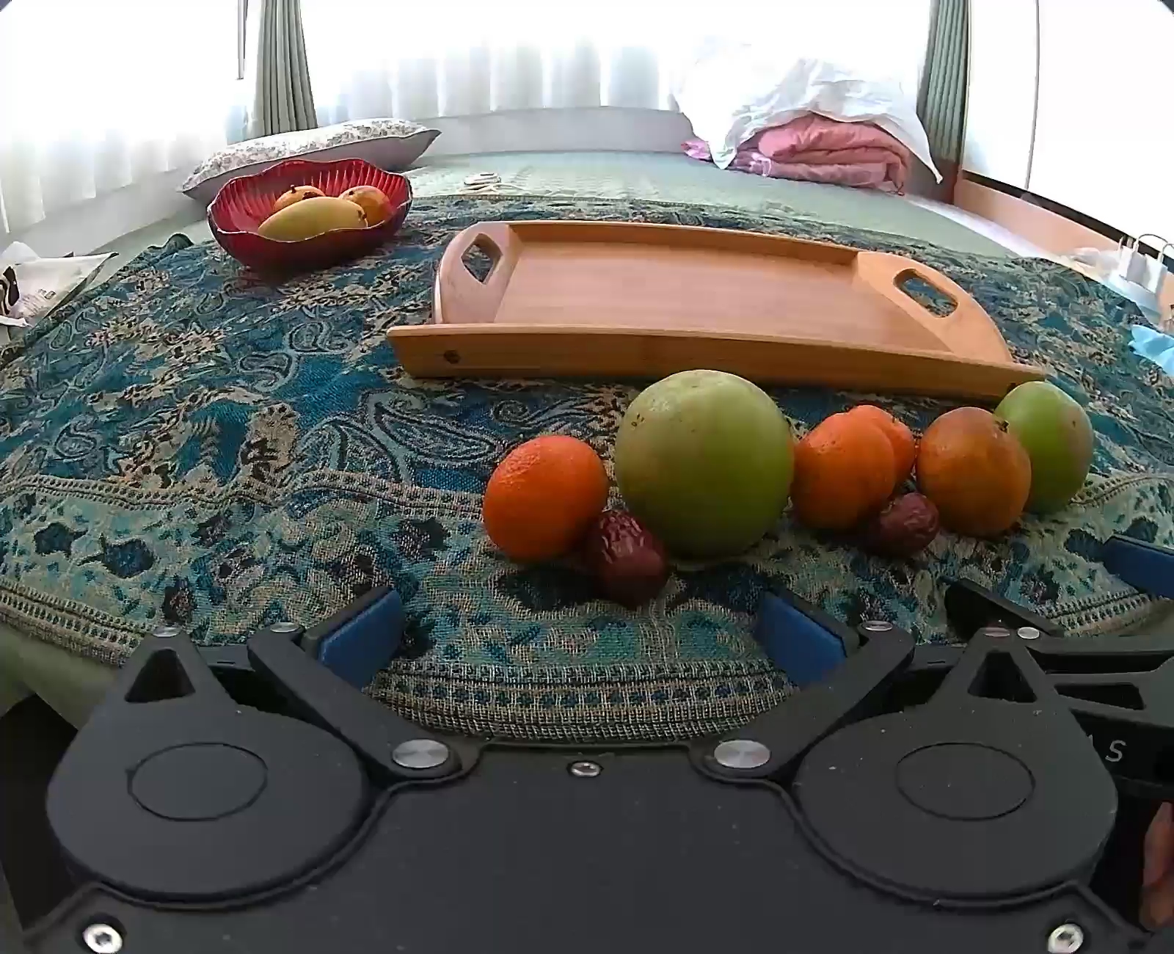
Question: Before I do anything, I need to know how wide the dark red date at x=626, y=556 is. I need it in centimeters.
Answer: My estimate is 2.6 cm.

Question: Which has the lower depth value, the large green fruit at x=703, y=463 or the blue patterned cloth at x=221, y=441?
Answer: Pretty sure it's the large green fruit.

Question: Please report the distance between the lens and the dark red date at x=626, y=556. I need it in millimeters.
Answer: Its depth is about 147 mm.

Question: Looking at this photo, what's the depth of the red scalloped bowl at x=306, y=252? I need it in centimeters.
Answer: The red scalloped bowl at x=306, y=252 sits about 41.9 cm away.

